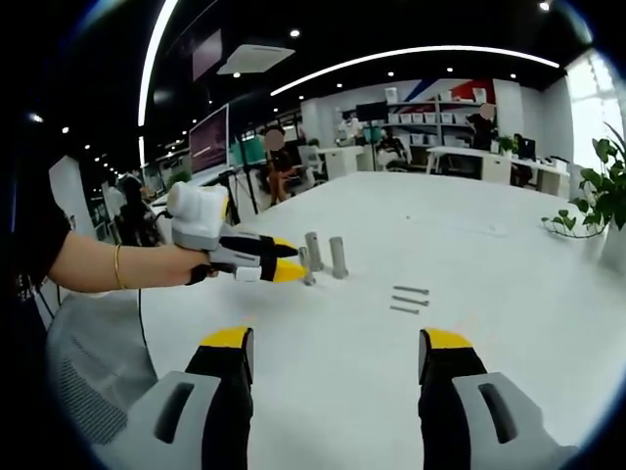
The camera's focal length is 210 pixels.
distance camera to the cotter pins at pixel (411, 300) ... 26 cm
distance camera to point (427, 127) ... 418 cm
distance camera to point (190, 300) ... 31 cm
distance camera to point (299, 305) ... 28 cm
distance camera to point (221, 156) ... 63 cm
